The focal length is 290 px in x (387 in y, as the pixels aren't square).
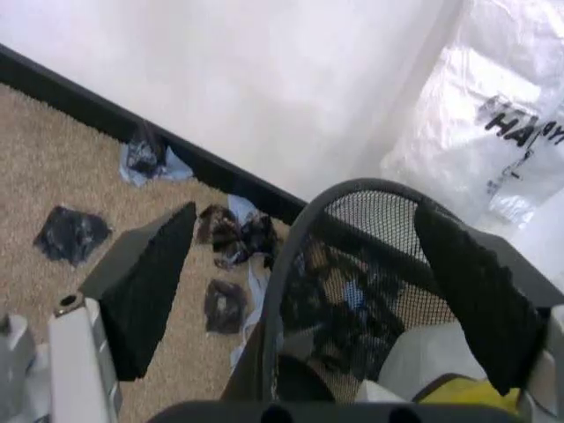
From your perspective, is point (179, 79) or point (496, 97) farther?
point (179, 79)

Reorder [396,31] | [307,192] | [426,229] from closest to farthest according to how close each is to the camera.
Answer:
[426,229] → [396,31] → [307,192]

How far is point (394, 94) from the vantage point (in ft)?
1.185

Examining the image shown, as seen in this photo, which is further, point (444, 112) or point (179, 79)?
point (179, 79)

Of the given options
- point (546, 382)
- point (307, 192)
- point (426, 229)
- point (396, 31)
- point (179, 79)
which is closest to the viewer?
point (546, 382)

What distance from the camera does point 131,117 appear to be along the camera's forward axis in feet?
1.408

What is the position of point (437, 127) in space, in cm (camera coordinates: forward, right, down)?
(29.1, 15.9, -6.6)

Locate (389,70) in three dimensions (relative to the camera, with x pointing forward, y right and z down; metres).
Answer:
(0.345, 0.131, -0.130)

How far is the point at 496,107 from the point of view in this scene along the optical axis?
260mm

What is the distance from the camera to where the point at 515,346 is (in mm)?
78

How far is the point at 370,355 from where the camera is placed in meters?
0.448

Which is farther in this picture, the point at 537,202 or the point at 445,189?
the point at 537,202

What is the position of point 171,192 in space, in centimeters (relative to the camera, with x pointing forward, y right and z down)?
(45.2, -17.5, -2.5)

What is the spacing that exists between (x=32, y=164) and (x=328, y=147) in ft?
1.358

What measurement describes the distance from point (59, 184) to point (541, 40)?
55.0cm

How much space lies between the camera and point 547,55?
9.29 inches

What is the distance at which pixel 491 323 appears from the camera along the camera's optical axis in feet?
0.283

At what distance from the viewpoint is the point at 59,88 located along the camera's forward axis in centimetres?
41.2

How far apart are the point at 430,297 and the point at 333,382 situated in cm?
28.1

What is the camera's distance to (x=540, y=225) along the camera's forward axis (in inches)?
17.89

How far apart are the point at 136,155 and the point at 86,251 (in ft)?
0.423

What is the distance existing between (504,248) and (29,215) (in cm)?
47.5

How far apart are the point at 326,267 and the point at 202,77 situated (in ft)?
0.999
